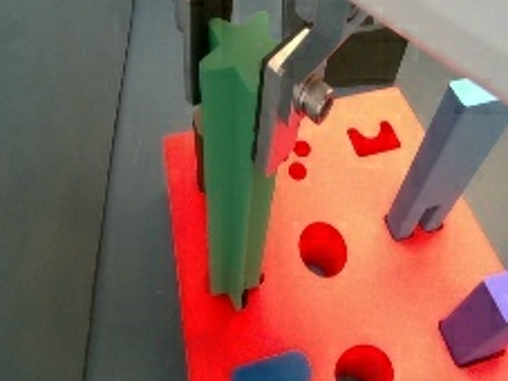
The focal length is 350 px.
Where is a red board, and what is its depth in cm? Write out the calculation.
Position in the image: (392, 296)
Edges: (183, 306), (483, 274)
Size in pixels = √((483 − 183)² + (306 − 274)²) = 302 px
True size ≈ 21.2 cm
Distance = focal length × true size / size in pixels = 350 × 21.2 / 302 = 24.6 cm
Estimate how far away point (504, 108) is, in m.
0.190
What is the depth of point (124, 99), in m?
0.416
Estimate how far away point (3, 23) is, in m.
0.320
